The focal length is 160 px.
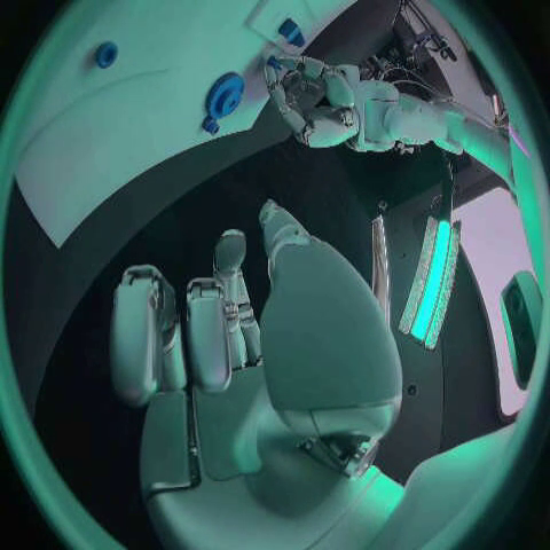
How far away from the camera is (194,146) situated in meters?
0.205

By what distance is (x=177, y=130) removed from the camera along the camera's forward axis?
0.146 meters

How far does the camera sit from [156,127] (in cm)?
11.4

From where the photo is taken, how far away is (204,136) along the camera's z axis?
208mm

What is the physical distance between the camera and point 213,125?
0.180m
